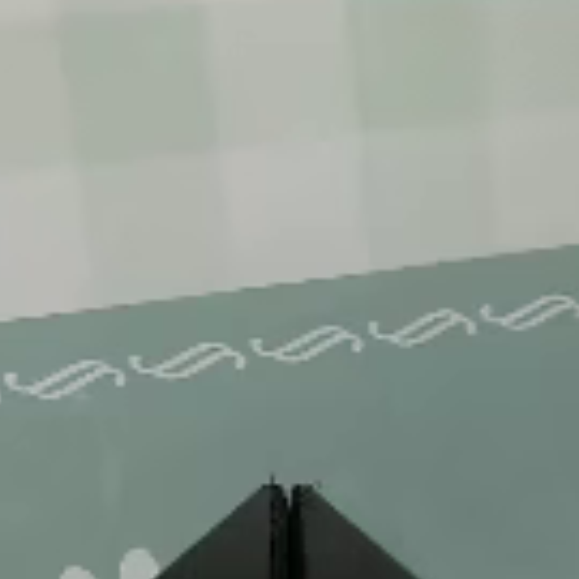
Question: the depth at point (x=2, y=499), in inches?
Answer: 11.5 inches

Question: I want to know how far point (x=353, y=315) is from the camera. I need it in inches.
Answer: 12.0 inches

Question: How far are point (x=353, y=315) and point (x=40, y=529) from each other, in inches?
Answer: 4.4 inches

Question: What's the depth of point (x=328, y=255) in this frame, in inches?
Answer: 11.9 inches

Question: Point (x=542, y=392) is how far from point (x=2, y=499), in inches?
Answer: 6.5 inches

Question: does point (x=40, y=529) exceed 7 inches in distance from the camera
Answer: Yes

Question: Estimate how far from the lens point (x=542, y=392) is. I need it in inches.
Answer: 12.5 inches

